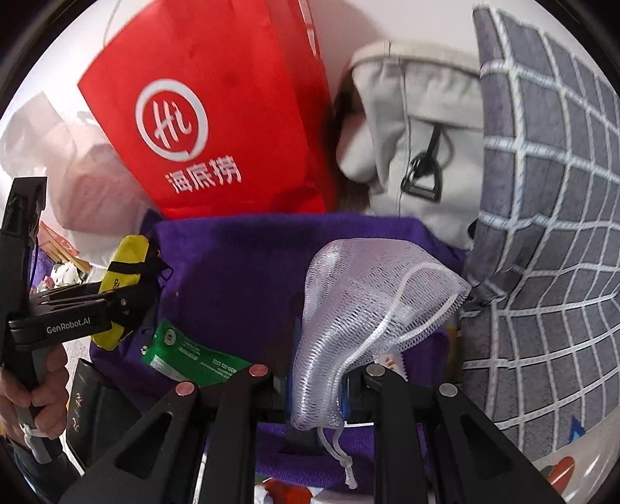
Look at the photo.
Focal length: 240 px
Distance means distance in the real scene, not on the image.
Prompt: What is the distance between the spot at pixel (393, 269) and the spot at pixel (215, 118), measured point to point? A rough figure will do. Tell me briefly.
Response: Best guess: 169 mm.

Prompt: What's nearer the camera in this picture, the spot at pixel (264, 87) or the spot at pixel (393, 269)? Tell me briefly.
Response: Should be the spot at pixel (393, 269).

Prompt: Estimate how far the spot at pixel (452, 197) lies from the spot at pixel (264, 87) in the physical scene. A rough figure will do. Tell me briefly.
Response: About 160 mm.

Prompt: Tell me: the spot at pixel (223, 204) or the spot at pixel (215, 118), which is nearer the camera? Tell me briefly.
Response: The spot at pixel (215, 118), by the look of it.

